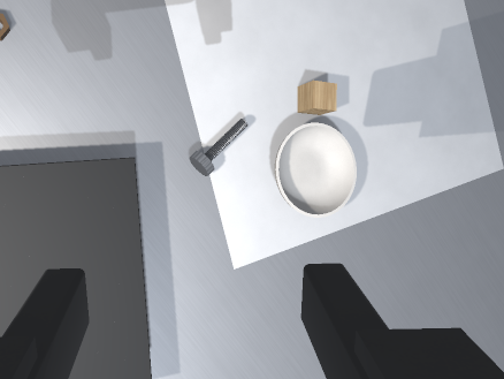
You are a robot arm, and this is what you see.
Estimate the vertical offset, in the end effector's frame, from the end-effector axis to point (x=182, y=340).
17.7 cm down
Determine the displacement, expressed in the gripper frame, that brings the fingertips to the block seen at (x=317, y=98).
12.2 cm to the right, 3.1 cm up, 29.5 cm forward
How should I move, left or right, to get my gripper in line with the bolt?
right
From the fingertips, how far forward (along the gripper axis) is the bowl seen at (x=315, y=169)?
~30.0 cm
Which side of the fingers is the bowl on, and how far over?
12.7 cm to the right
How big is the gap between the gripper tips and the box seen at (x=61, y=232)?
~20.5 cm
